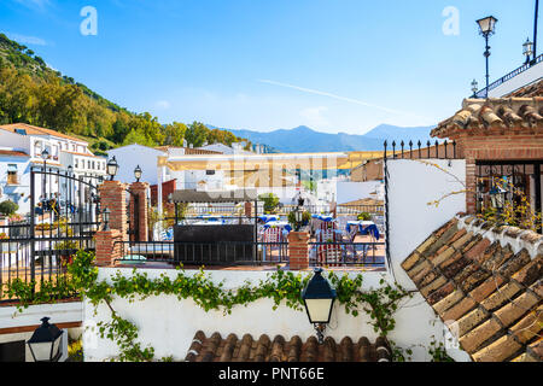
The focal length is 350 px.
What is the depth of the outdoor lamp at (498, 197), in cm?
438.3
